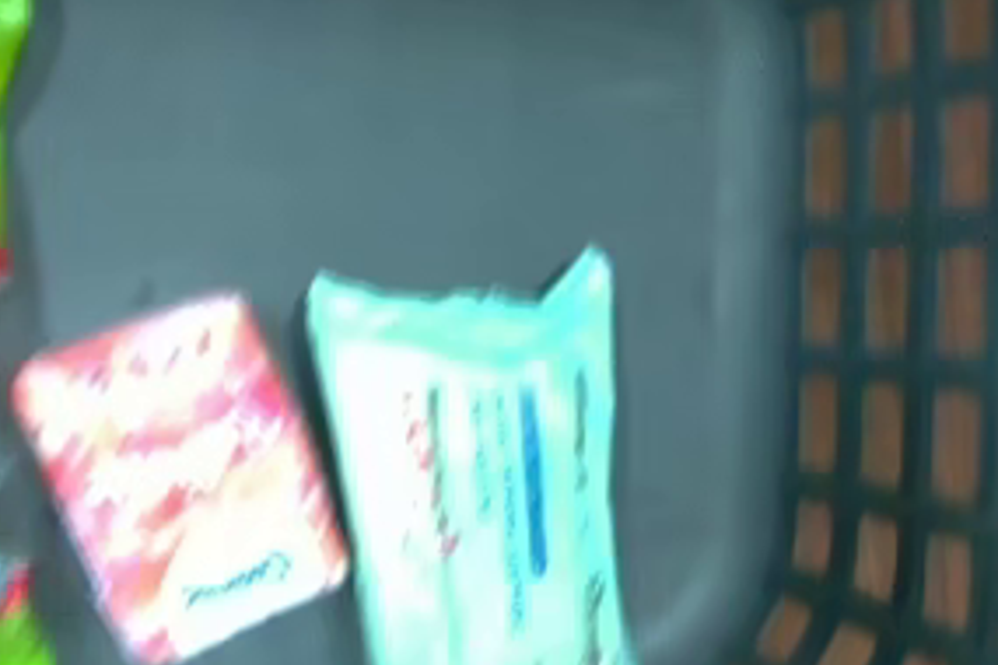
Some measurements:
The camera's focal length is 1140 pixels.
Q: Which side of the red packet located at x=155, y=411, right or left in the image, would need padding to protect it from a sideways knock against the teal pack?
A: right
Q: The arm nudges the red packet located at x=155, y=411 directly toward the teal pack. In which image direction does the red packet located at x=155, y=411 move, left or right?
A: right
